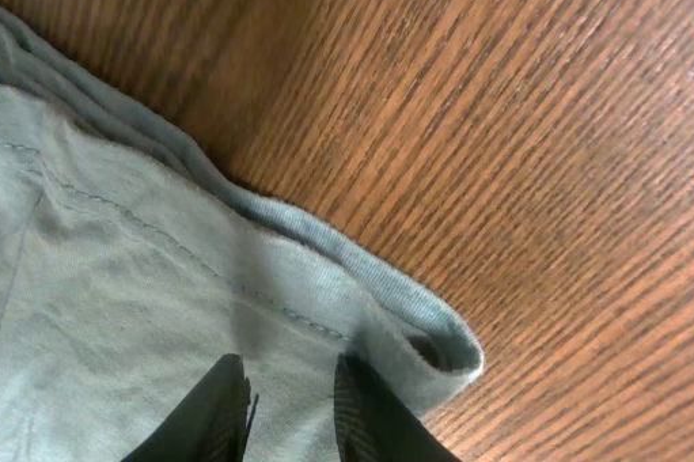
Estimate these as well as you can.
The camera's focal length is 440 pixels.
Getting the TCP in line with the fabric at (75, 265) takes 56 millimetres left and 12 millimetres up.
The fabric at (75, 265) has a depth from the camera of 114 millimetres.
